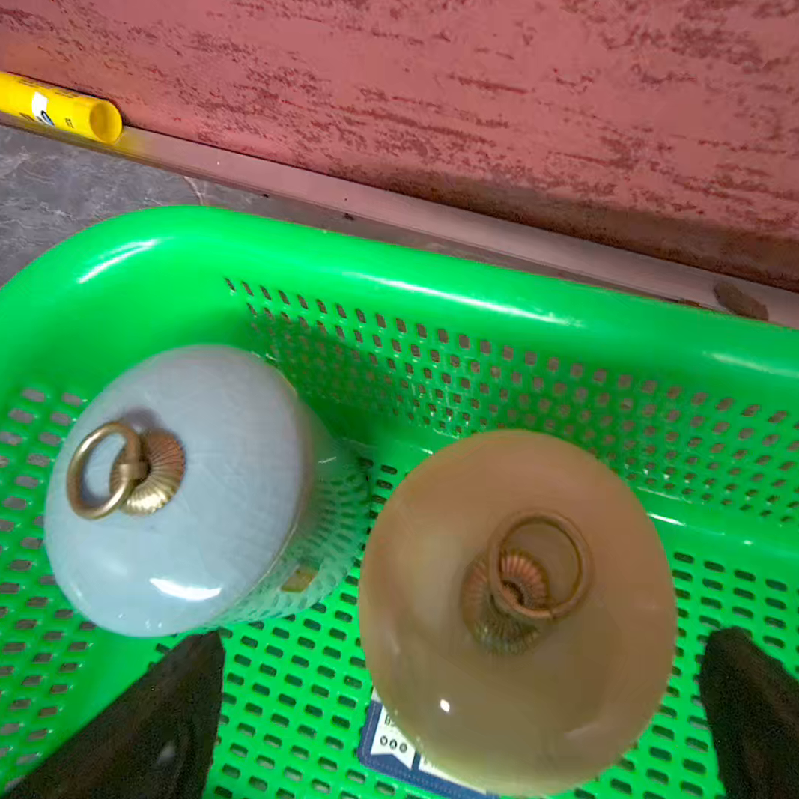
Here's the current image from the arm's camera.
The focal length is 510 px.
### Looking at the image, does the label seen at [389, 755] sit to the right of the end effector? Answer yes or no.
No.

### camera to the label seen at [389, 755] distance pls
19.2 centimetres.

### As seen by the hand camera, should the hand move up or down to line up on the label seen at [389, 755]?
Down.

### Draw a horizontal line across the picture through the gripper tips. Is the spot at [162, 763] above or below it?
Below.

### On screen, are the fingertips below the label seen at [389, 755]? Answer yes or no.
No.

